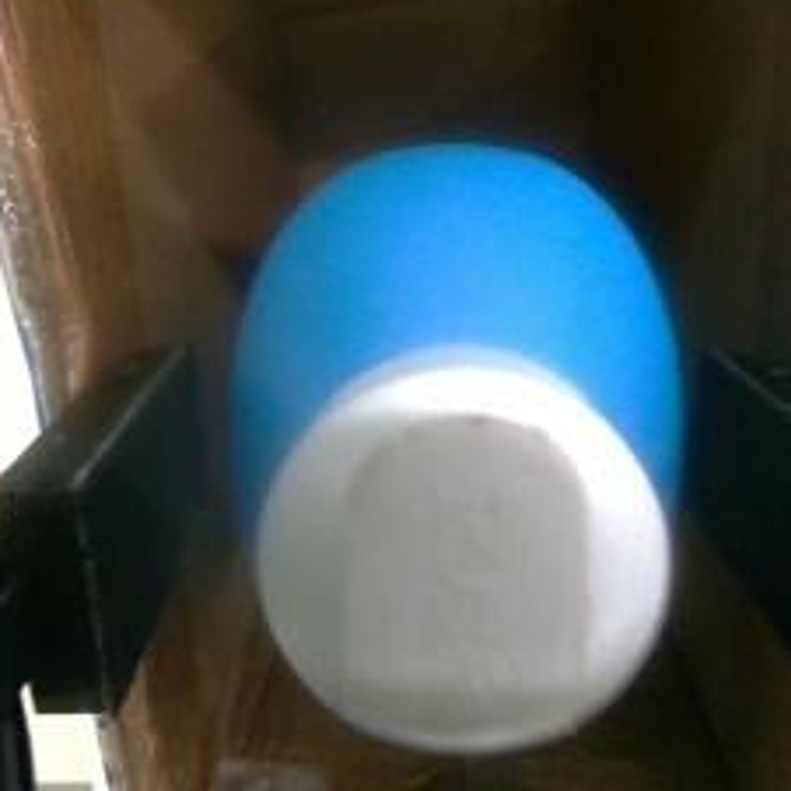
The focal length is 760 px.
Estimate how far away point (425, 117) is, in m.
0.230
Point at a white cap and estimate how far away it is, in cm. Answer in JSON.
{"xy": [467, 554], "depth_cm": 5.4}
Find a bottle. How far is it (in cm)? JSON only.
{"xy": [456, 386], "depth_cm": 5.4}
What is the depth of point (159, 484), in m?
0.082
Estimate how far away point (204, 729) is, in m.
0.124
